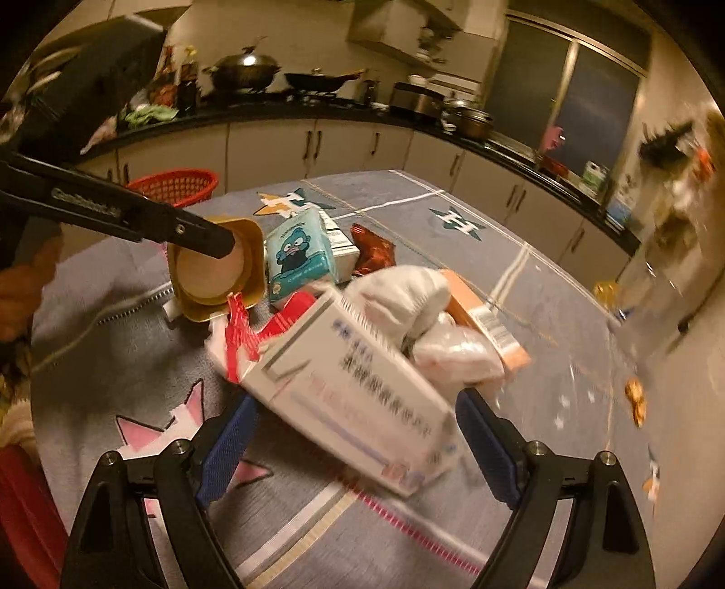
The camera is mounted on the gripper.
Operator: which of the cup at [209, 281] and the blurred white printed box at [358, 390] does the camera see from farther away
Robot: the cup
Operator: What's the range from the camera to the spot at [327, 264]? Roughly is fine.
Robot: 0.19 m
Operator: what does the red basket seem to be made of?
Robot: it looks like it's made of plastic.
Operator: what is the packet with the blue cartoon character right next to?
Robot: a shiny red wrapper and a white box
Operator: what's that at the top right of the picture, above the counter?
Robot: it's a window with dark panes.
